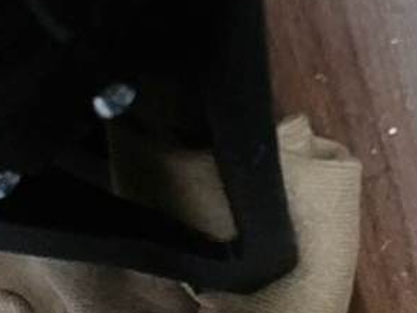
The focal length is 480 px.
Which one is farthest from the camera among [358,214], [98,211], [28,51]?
[358,214]

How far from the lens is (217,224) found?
10.0 cm

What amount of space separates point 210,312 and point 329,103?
0.057 meters

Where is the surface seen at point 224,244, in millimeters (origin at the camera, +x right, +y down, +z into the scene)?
(3, 18, 99)

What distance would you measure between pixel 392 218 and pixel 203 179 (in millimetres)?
46

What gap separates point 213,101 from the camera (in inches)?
2.61

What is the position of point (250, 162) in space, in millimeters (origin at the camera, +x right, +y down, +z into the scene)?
(7, 1, 79)

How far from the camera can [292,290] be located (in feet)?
0.336

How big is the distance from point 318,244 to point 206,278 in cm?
2.6

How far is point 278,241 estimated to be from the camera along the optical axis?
0.313 feet

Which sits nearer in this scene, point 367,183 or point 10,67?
point 10,67

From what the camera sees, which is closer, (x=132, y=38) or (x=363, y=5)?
(x=132, y=38)

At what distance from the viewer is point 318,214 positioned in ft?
0.335

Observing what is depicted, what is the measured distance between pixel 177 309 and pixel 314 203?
51mm

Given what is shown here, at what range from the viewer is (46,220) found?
76 millimetres

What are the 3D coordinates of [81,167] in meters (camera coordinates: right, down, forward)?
(-0.025, 0.002, 0.093)

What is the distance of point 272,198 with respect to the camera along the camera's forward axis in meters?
0.087

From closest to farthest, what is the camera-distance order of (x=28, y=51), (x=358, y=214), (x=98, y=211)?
(x=28, y=51)
(x=98, y=211)
(x=358, y=214)

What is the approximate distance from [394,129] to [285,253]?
3.9 cm

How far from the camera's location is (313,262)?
0.335ft

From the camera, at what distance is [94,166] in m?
0.096

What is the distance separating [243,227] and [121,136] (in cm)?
3.3
